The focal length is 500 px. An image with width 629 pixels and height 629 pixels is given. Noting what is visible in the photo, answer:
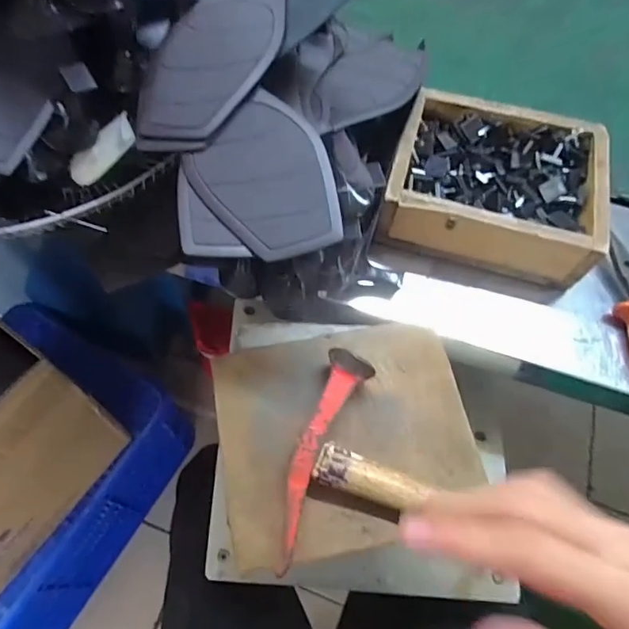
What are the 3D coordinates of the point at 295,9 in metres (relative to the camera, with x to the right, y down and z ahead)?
(-0.015, -0.221, 0.355)

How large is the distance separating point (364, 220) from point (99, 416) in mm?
513

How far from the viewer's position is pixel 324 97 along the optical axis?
16.31 inches

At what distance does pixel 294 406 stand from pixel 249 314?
0.213m

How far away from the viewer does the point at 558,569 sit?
0.195m

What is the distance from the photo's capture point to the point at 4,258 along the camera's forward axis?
915 mm

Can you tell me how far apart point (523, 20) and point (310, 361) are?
0.604 metres

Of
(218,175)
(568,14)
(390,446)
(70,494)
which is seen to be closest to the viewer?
(218,175)

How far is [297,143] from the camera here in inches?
12.74

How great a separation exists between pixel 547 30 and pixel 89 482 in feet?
3.110

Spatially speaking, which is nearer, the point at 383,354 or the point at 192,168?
the point at 192,168

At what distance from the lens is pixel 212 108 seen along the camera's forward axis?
13.09 inches

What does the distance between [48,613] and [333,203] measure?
0.936 meters

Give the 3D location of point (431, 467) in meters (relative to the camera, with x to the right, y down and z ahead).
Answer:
(0.080, 0.106, 0.356)

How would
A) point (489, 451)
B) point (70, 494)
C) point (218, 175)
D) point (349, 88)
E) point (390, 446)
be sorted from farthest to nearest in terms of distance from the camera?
point (70, 494) → point (489, 451) → point (349, 88) → point (390, 446) → point (218, 175)

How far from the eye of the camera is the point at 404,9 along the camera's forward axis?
2.369ft

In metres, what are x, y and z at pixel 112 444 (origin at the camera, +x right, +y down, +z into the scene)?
(-0.332, 0.213, 0.795)

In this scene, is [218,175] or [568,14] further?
[568,14]

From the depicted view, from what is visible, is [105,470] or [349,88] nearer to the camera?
[349,88]

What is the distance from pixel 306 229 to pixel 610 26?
61.5 cm

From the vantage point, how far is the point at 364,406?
1.221 ft

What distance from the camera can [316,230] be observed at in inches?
12.06

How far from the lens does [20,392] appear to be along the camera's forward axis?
0.524 metres
